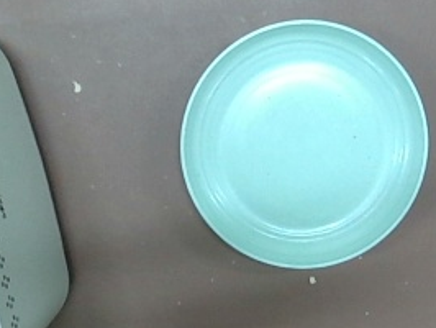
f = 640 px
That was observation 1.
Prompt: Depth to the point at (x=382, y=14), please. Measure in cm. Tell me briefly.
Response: The point at (x=382, y=14) sits about 51.6 centimeters away.

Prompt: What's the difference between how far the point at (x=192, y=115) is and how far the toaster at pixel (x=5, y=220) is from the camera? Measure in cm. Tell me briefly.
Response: Close to 9.4 centimeters.

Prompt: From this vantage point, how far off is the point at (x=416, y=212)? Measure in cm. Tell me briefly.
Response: Somewhere near 53.4 centimeters.

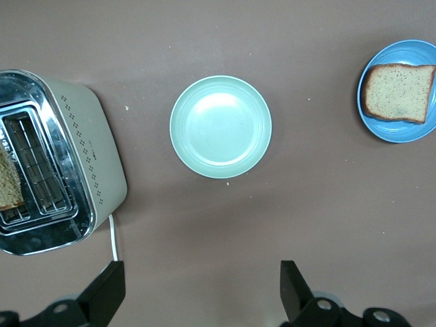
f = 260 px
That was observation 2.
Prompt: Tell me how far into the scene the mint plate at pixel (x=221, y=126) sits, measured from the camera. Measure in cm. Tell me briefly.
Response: 53.1 centimeters.

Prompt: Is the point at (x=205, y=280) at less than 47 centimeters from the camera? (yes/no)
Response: No

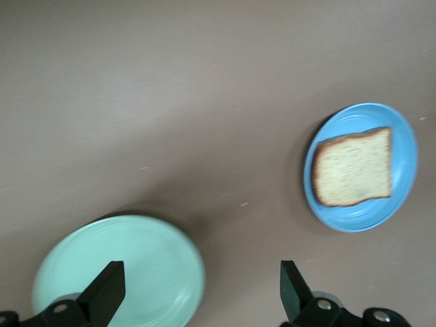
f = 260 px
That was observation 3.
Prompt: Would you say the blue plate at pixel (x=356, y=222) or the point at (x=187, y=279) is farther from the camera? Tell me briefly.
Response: The blue plate at pixel (x=356, y=222), it's more distant.

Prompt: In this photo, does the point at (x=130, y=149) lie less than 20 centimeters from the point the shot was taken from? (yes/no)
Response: No

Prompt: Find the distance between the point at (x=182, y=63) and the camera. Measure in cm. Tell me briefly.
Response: 32.7 centimeters.

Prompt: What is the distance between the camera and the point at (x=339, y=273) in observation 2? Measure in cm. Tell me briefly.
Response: Roughly 61.1 centimeters.

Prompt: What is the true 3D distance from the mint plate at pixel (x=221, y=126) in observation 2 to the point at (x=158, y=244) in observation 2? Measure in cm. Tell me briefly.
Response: Close to 28.7 centimeters.

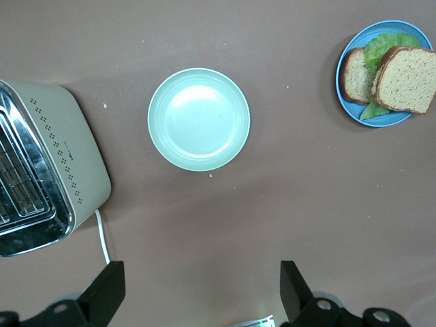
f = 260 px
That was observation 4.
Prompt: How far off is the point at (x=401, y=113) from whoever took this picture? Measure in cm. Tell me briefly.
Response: Roughly 53.4 centimeters.

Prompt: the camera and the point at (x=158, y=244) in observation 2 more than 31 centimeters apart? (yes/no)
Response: Yes

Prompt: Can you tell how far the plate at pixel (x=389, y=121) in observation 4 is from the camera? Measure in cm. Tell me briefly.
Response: 53.5 centimeters from the camera.

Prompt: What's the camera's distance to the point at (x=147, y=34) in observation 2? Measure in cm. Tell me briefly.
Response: Estimated at 49.7 centimeters.

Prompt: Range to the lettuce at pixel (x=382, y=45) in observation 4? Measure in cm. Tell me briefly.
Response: Estimated at 48.8 centimeters.

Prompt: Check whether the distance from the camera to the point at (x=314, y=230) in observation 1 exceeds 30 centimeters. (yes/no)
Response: Yes

